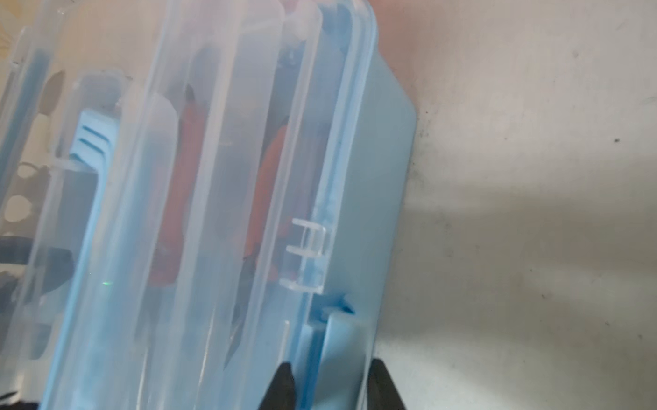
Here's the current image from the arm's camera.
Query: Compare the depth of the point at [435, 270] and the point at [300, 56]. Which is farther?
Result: The point at [435, 270]
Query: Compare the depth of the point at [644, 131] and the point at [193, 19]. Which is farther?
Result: The point at [644, 131]
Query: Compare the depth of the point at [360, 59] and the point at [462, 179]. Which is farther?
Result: The point at [462, 179]
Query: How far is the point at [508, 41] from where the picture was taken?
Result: Around 15.4cm
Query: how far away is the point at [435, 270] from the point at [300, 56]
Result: Around 10.8cm
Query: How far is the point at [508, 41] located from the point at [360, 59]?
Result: Around 9.3cm
